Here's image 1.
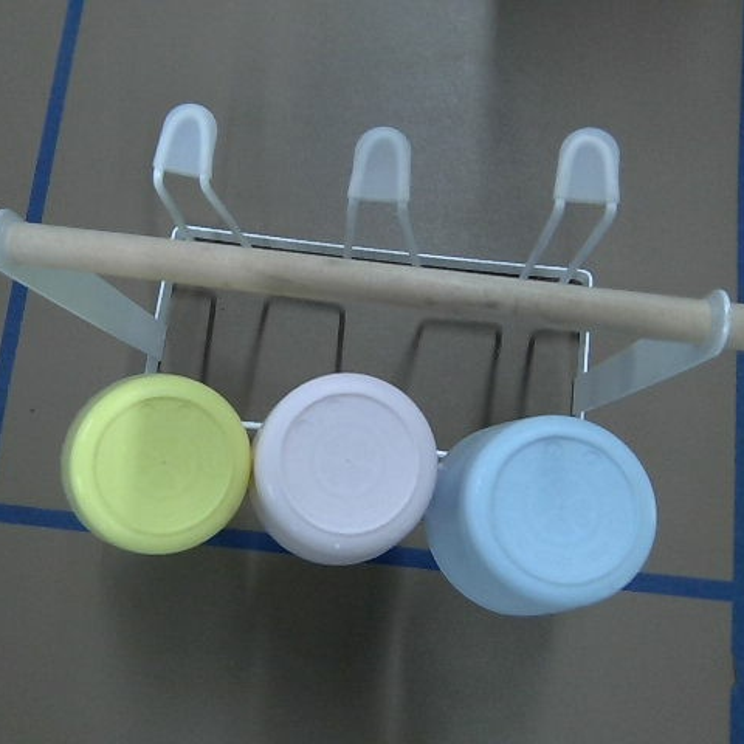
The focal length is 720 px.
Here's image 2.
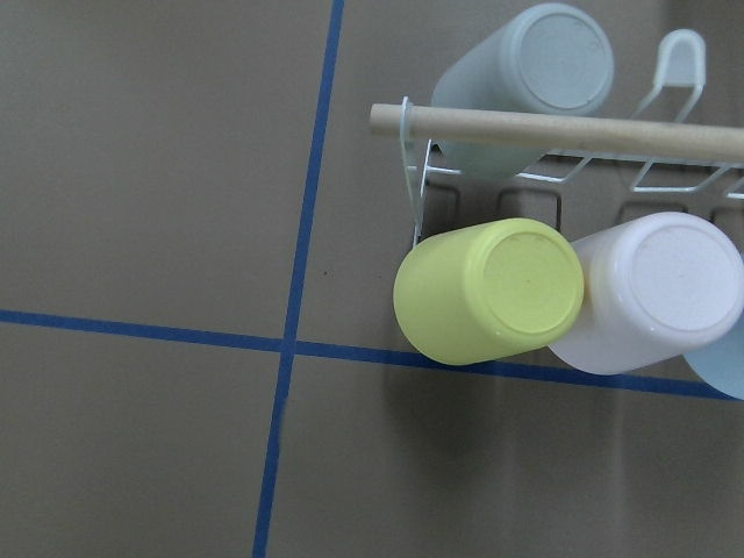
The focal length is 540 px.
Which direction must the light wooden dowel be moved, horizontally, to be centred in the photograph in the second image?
left
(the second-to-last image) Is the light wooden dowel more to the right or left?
left
